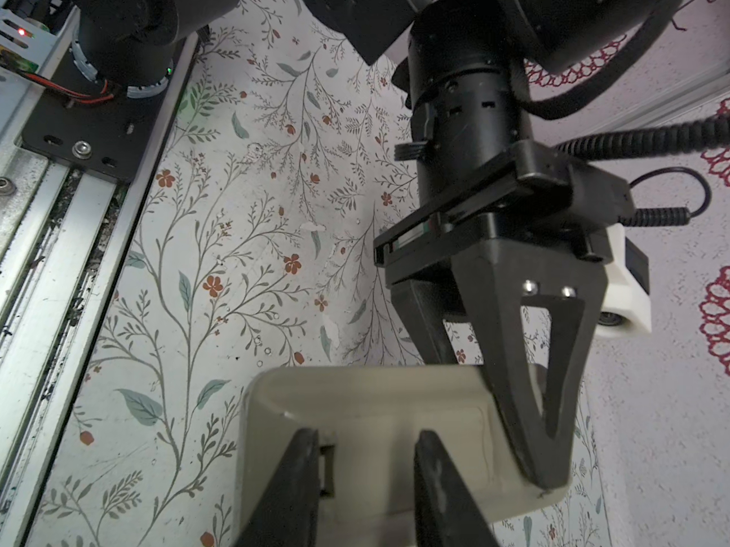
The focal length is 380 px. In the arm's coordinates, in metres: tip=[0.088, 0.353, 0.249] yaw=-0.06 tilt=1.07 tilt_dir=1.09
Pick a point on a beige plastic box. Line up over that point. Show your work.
Beige plastic box: pixel (386, 394)
Spot straight below the gripper: (338, 451)
Error right in the image ≈ 0.016 m
Error up in the image ≈ 0.014 m
Image right, in the arm's axes = (cos(yaw), sin(yaw)) = (cos(-0.06), sin(-0.06)) = (0.998, -0.060)
Image up, in the arm's axes = (-sin(yaw), cos(yaw)) = (0.060, 0.998)
Move = error right × image right + error up × image up = 0.016 × (0.998, -0.060) + 0.014 × (0.060, 0.998) = (0.017, 0.013) m
Goal = tip + move = (0.088, 0.353) + (0.017, 0.013) = (0.105, 0.366) m
Length of the move = √(0.017² + 0.013²) = 0.021 m
Lined up before the move (within 0.02 m)? 0.021 ≥ 0.02, so no
